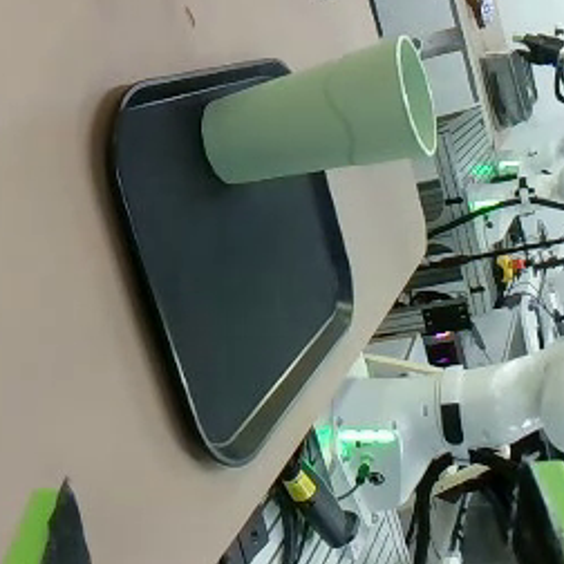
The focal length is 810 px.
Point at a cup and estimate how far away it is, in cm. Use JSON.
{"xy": [356, 110], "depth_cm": 53.6}
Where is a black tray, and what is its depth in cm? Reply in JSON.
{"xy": [242, 267], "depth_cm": 61.3}
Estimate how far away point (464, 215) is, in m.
2.384
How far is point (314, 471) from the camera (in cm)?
93.8
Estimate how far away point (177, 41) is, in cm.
58.7
